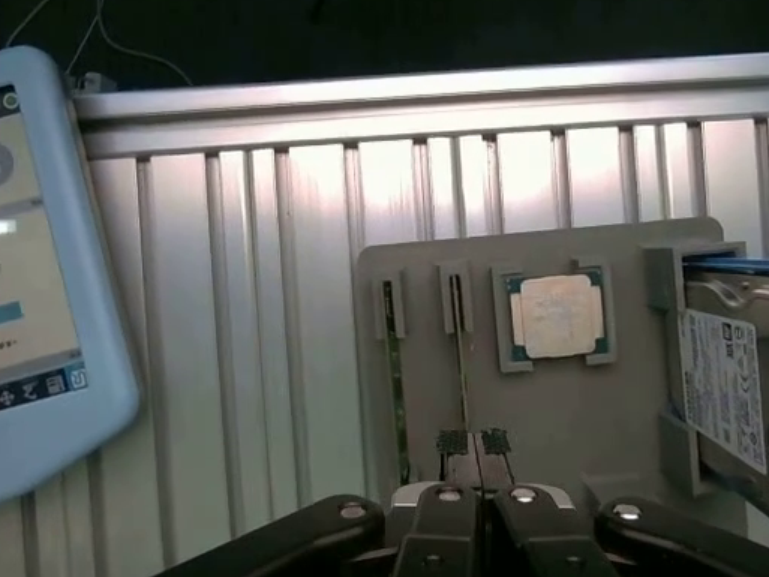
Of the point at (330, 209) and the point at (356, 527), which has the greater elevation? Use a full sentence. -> The one that's higher is the point at (356, 527).
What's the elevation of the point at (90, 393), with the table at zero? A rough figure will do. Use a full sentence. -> Measured up from the table, the point at (90, 393) is at 0.03 m.
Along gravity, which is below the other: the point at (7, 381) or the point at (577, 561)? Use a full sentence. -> Of the point at (7, 381) and the point at (577, 561), the point at (7, 381) is lower.
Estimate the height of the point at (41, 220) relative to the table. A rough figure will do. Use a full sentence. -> Relative to the table, the height of the point at (41, 220) is 0.03 m.
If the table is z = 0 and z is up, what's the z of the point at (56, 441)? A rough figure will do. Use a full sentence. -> Relative to the table, the height of the point at (56, 441) is 0.04 m.
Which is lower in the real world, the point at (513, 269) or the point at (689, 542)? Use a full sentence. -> The one that's lower is the point at (513, 269).
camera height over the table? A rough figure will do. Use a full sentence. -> The lens's height over the table is 0.34 m.
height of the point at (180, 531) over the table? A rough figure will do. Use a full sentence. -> The point at (180, 531) is 0.00 m above the table.
